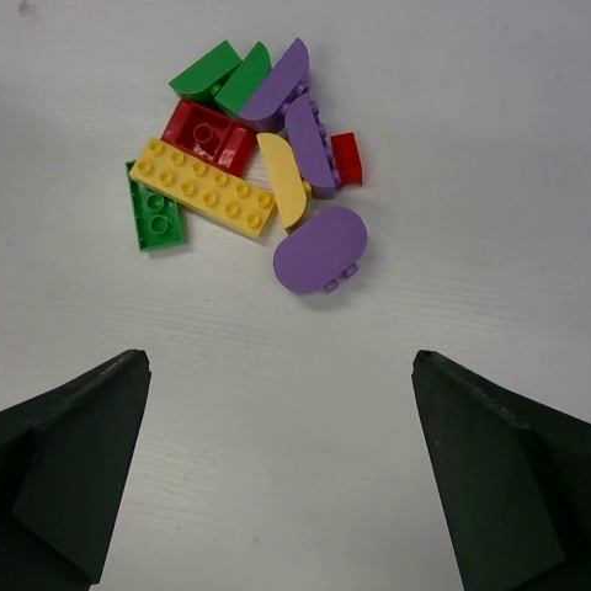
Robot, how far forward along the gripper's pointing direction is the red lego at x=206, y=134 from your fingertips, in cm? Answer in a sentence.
The gripper's remaining advance to be level with the red lego at x=206, y=134 is 21.6 centimeters.
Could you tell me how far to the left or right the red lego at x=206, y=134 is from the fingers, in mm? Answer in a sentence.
Centering the tool tip on the red lego at x=206, y=134 calls for a sideways translation of 50 millimeters to the left.
